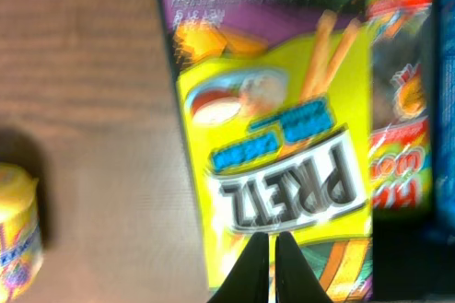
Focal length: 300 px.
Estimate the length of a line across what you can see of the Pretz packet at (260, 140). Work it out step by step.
Real size ≈ 7.8 cm
Edge pixels: (187, 142), (368, 138)
Size in pixels = √((368 − 187)² + (142 − 138)²) = 181 px
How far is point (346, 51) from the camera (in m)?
0.118
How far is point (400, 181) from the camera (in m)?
0.194
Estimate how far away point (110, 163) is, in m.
0.231
